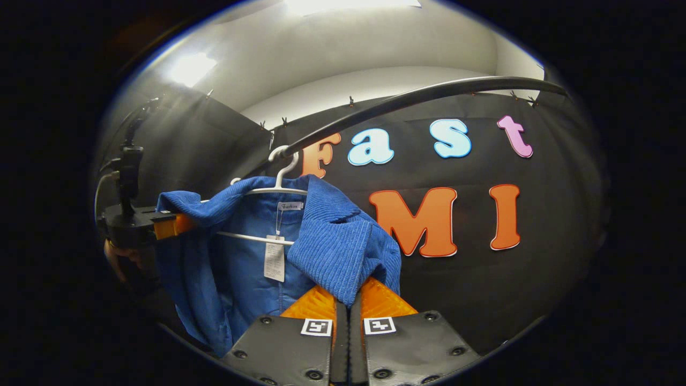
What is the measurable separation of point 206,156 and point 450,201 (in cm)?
126.9

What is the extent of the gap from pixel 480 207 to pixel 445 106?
65.0 centimetres

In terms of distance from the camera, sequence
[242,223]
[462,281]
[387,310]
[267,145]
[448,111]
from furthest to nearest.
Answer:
[267,145] → [448,111] → [462,281] → [242,223] → [387,310]

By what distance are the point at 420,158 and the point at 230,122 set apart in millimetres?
1215

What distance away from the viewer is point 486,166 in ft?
1.802

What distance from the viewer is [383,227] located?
68.9cm

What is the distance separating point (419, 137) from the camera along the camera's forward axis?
735 millimetres

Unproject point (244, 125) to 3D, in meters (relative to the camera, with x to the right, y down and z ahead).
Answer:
(-0.741, -0.601, 1.006)

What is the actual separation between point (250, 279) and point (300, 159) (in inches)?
36.18

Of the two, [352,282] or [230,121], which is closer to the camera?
[352,282]

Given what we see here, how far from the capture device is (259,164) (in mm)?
1102

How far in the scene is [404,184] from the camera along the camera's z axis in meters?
0.704

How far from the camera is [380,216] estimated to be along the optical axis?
0.707 metres

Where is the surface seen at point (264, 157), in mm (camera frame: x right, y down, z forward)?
(-599, -333, 1151)

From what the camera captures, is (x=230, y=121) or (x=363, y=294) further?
(x=230, y=121)

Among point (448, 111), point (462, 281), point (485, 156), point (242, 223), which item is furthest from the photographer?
point (448, 111)

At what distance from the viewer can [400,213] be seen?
0.675 meters

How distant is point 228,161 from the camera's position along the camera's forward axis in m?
0.871

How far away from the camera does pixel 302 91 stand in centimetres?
190.6

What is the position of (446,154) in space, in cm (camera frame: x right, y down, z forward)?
(45.8, -22.0, 65.2)

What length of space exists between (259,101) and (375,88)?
1889mm

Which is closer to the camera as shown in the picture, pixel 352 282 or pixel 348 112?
pixel 352 282

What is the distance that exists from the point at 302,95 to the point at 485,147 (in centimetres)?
218.5
